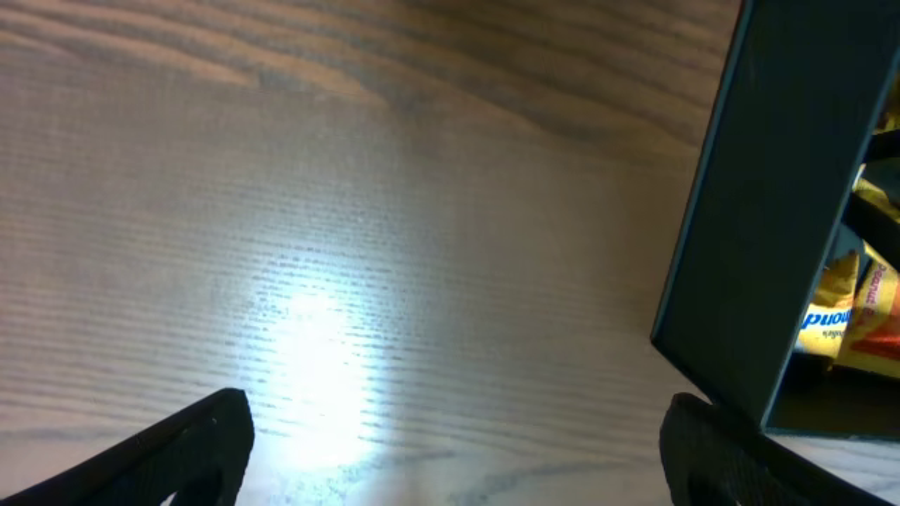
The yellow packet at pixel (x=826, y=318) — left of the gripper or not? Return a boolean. false
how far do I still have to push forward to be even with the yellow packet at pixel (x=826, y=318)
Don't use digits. ten centimetres
